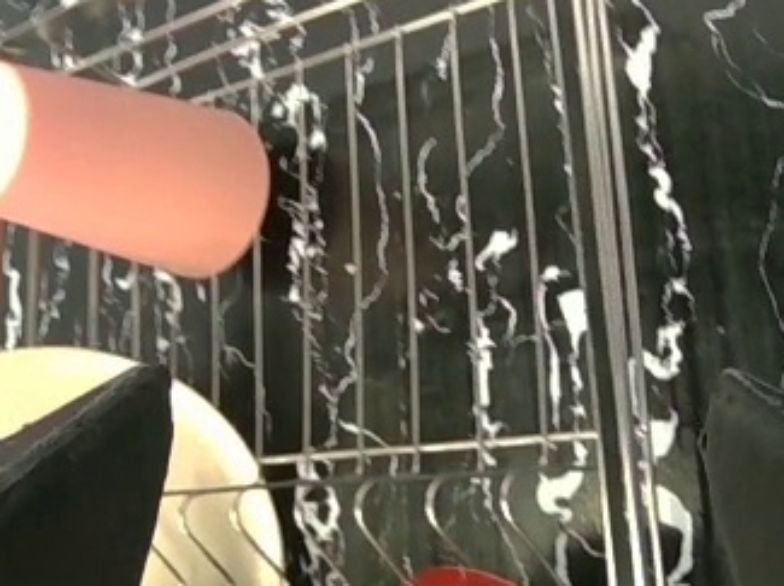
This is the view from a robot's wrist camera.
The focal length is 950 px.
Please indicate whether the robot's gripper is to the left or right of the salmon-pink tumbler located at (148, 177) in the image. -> Right
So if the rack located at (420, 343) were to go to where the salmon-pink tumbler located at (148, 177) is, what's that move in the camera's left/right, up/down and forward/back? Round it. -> Left by 0.12 metres, up by 0.07 metres, back by 0.03 metres
